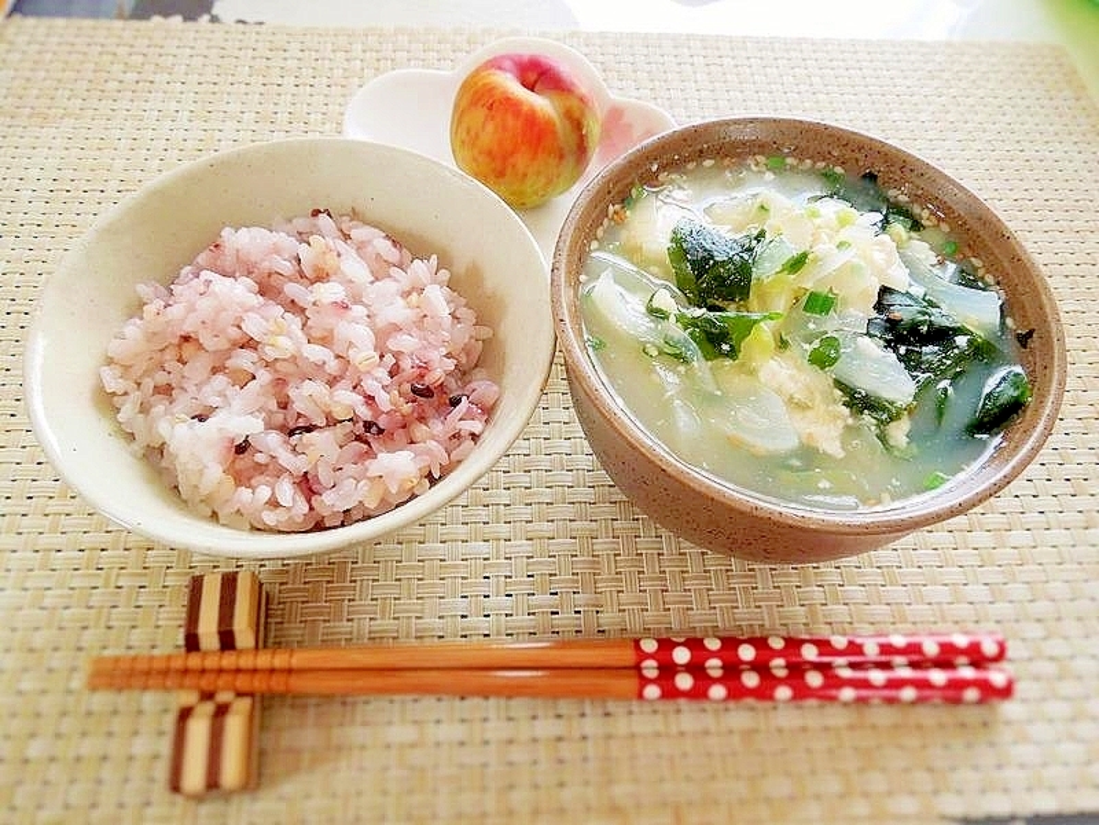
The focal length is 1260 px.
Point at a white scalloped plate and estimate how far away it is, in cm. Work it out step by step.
Location: (434, 95)
Edges: (349, 103), (673, 125)
Span in pixels = √((673 - 349)² + (125 - 103)²) = 325 px
True span ≈ 10.4 cm
Distance from the camera = focal length × true span / span in pixels = 1260 × 10.4 / 325 = 40.3 cm
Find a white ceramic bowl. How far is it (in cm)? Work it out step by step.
Location: (264, 200)
Edges: (25, 389), (532, 237)
Span in pixels = √((532 - 25)² + (389 - 237)²) = 529 px
True span ≈ 13.6 cm
Distance from the camera = focal length × true span / span in pixels = 1260 × 13.6 / 529 = 32.4 cm
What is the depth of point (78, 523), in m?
0.32
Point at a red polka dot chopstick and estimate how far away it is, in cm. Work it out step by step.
Location: (603, 667)
Edges: (88, 681), (1009, 674)
Span in pixels = √((1009 - 88)² + (681 - 674)²) = 921 px
True span ≈ 21.2 cm
Distance from the camera = focal length × true span / span in pixels = 1260 × 21.2 / 921 = 29.0 cm
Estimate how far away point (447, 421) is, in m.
0.31
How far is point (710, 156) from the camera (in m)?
0.34
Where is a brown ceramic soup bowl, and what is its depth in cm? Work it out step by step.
Location: (745, 506)
Edges: (559, 341), (1062, 362)
Span in pixels = √((1062 - 559)² + (362 - 341)²) = 503 px
True span ≈ 11.9 cm
Distance from the camera = focal length × true span / span in pixels = 1260 × 11.9 / 503 = 29.8 cm
